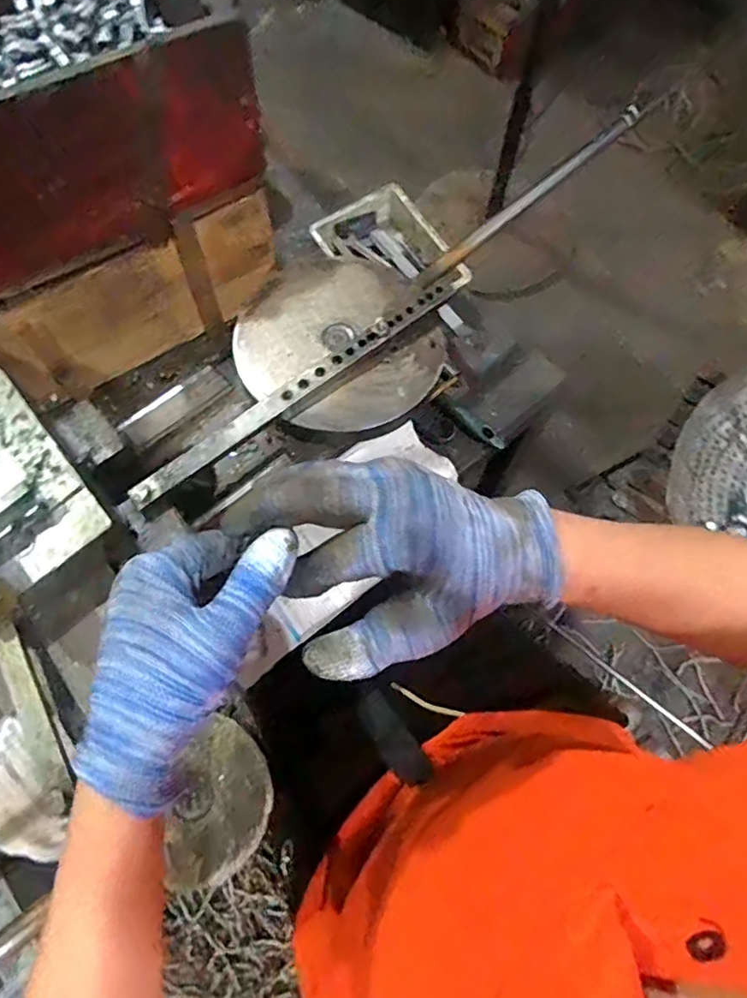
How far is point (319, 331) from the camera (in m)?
0.529
